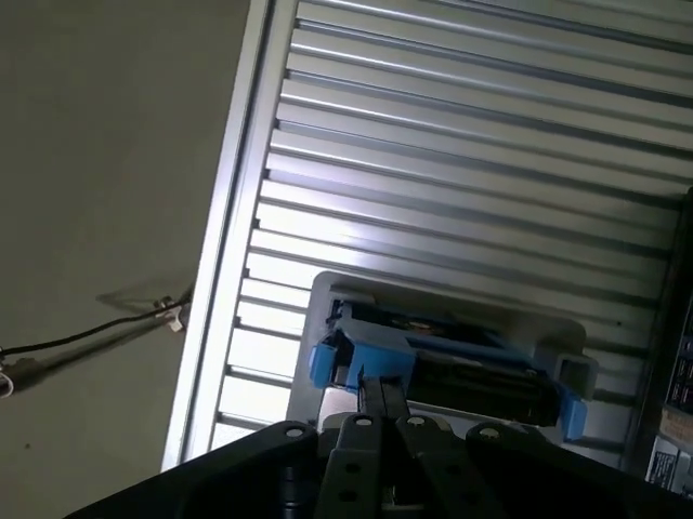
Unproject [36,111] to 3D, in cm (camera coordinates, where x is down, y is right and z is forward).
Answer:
(-40.6, -81.7, 111.8)

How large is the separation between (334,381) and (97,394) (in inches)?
47.47

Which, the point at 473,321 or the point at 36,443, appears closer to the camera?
the point at 473,321

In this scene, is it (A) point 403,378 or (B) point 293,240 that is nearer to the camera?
(A) point 403,378

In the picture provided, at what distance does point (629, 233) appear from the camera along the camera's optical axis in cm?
33.5

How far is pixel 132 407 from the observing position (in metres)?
1.143

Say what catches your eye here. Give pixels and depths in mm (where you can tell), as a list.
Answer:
- cable (86, 334)
- blue rail (347, 350): 187 mm

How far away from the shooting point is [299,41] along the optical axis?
33.5cm

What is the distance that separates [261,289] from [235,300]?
2.3 cm

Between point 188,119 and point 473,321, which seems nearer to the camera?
point 473,321

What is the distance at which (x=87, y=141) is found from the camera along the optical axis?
1116 millimetres

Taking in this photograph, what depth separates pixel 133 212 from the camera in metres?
1.117

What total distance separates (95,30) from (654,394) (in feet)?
4.541

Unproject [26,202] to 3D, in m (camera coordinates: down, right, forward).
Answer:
(-0.166, -0.847, 1.124)

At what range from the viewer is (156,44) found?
1.103 m

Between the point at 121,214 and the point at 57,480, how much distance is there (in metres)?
0.753

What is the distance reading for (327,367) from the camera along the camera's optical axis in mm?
179

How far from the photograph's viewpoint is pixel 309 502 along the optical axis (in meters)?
0.106
